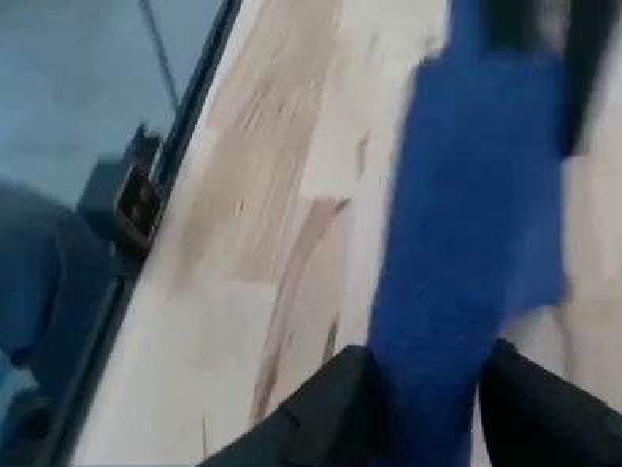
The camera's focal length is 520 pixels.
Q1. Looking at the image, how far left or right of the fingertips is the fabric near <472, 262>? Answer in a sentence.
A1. The lateral offset of the fabric near <472, 262> from the gripper fingertips is 0.6 centimeters to the right.

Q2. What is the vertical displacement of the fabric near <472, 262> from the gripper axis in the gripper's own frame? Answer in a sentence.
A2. In the wrist camera image, the vertical offset of the fabric near <472, 262> from the gripper's pointing line is 2.8 centimeters up.

